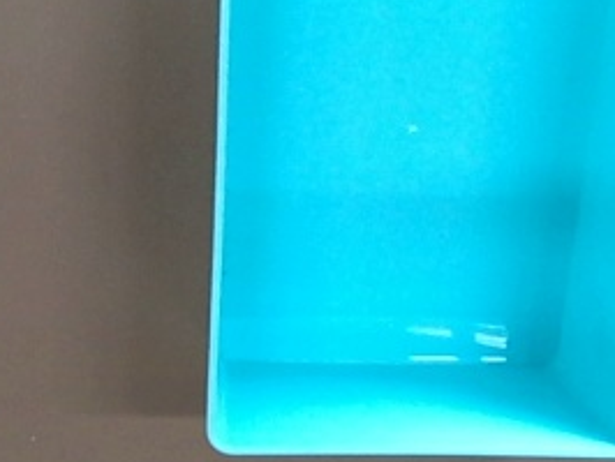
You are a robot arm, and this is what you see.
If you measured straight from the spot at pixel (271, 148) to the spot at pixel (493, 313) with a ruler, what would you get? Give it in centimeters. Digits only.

17.9

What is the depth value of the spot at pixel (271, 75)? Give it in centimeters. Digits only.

53.2

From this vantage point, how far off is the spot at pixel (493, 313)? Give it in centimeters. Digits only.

59.4

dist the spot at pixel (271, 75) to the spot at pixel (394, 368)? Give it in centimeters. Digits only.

20.3

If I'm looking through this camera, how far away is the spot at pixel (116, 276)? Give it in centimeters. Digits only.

54.8

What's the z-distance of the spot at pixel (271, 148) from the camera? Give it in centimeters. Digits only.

54.4

